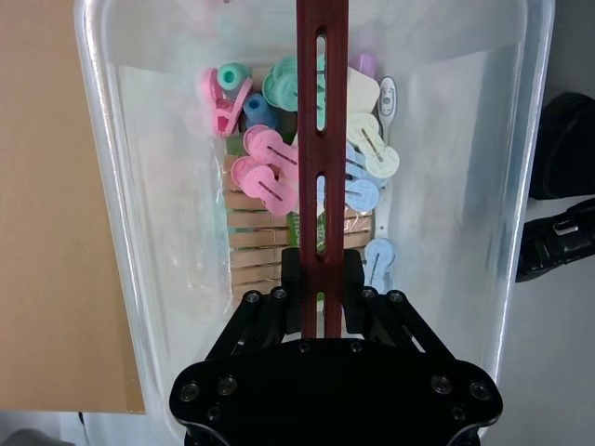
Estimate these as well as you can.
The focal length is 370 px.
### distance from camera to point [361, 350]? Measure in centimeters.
12.0 cm.

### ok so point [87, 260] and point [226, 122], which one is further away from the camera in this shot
Point [87, 260].

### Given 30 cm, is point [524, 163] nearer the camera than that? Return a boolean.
True

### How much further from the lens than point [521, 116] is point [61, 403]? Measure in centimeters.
28.4 cm.

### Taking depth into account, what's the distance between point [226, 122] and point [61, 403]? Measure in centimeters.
40.9 cm.

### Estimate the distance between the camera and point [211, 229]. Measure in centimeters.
30.4 cm.

